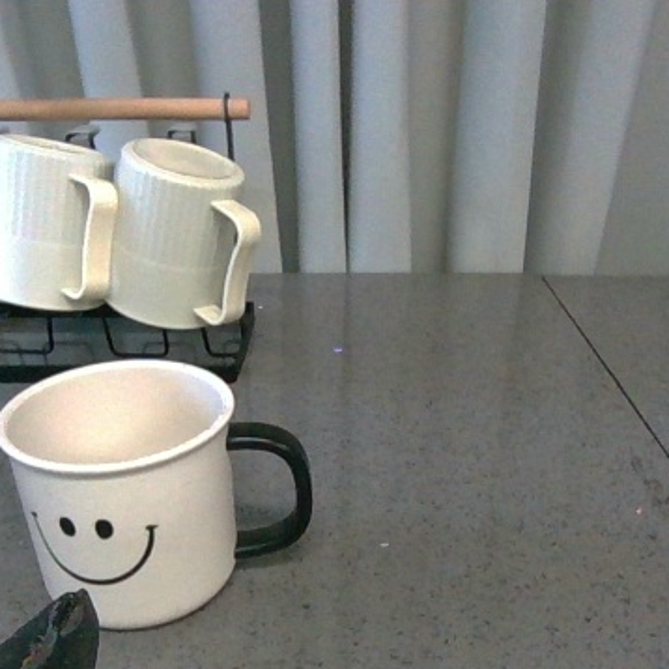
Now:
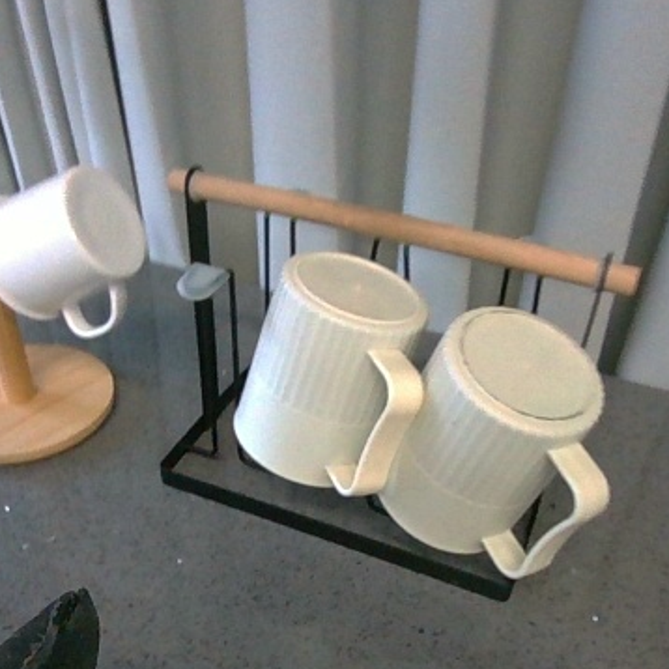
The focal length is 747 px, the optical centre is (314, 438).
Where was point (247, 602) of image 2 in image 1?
hidden
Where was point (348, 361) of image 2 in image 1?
[56, 187]
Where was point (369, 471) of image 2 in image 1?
[92, 268]
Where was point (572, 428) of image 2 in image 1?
[223, 185]
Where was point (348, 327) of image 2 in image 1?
[48, 155]
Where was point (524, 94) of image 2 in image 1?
[165, 62]
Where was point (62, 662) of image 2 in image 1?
on the gripper
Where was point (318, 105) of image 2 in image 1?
[4, 93]
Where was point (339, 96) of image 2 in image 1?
[20, 83]
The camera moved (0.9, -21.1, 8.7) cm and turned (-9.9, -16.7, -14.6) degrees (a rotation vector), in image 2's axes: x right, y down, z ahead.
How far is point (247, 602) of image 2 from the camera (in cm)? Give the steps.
In image 1: hidden, so can't triangulate
Depth ≈ 40.6 cm
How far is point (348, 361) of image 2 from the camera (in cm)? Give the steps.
In image 1: (56, 187)
Lens distortion: small
Without the rotation = (56, 187) rotated by (9.9, 16.7, 14.6) degrees = (360, 16)
Disparity in y = 16 - 361 = -345 px
Pixels from centre = 16 - 438 = -422 px
Depth = (focal length · move down - pixels from centre · move ahead) / disparity = (747 · (-21.1) - (-422) · 8.7) / (-345) = (-15761.7 - (-3671.4)) / (-345) = -12090.3 / (-345) = 35.0 cm
